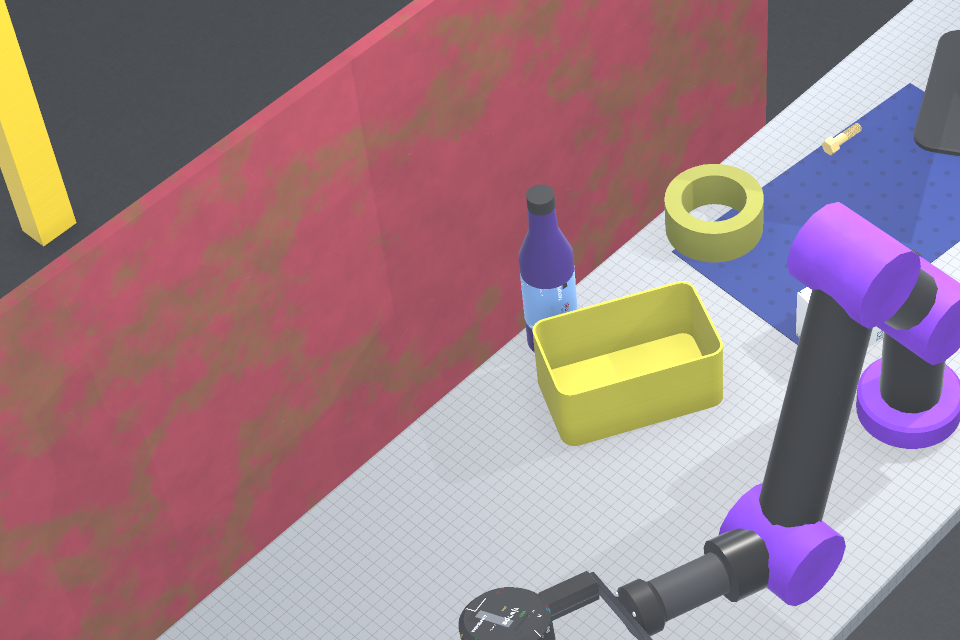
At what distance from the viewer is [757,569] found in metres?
2.08

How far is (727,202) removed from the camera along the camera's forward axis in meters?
2.54

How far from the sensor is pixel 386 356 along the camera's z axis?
2906 millimetres

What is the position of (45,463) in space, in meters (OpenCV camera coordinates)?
(-0.505, 0.167, 2.485)

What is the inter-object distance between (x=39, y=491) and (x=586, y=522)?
2.208 feet

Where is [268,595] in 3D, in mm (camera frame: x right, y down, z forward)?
(-221, 287, 2232)

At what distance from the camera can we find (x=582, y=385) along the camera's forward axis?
2.38 meters

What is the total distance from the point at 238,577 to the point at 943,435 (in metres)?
0.76

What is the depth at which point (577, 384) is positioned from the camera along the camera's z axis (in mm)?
2383

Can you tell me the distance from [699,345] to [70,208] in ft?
5.17

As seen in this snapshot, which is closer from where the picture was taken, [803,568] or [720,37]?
[803,568]

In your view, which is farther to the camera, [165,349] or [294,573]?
[165,349]

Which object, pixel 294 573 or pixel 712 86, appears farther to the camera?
pixel 712 86

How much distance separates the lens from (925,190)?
2.54 m

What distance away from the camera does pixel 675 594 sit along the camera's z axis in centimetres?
206.9

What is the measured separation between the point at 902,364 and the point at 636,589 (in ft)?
1.28

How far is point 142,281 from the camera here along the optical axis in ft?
8.05
